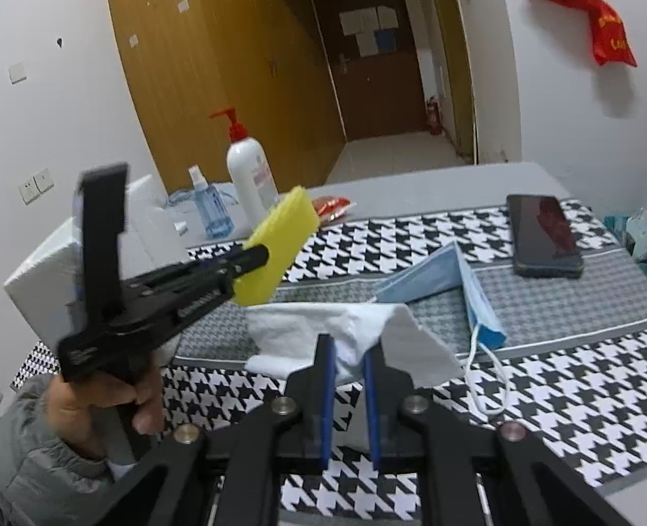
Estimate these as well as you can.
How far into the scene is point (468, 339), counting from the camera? 23.6 centimetres
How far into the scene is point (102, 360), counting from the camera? 13.6 centimetres
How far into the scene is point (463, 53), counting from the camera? 200.0 centimetres
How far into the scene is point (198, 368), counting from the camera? 29.0 centimetres
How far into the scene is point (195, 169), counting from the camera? 47.5 centimetres
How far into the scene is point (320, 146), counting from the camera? 279.3 centimetres
